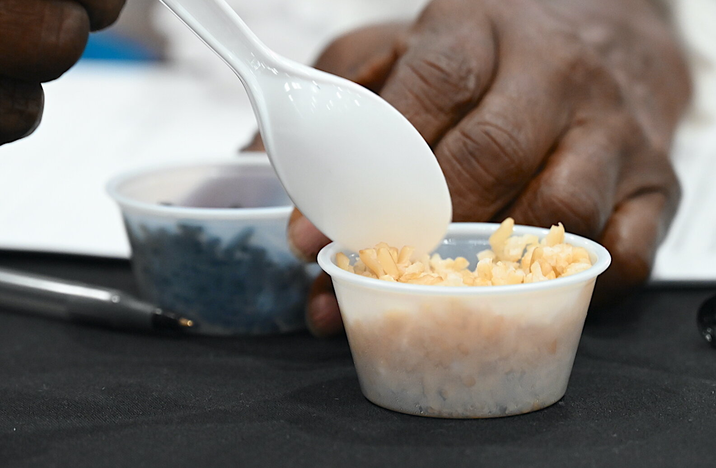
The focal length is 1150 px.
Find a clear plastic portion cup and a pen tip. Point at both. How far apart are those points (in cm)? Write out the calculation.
Clear plastic portion cup: pixel (464, 334), depth ≈ 25.0 cm
Pen tip: pixel (172, 321), depth ≈ 31.1 cm
Gap across the image ≈ 7.4 cm
Depth gap = 31.1 - 25.0 = 6.1 cm
Straight-line distance = √(gap across the image² + depth gap²) = √(7.4² + 6.1²) = 9.6 cm
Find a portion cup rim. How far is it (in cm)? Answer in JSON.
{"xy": [472, 291], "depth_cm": 24.6}
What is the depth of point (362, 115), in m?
0.269
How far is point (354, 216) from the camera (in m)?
0.273
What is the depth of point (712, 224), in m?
0.399
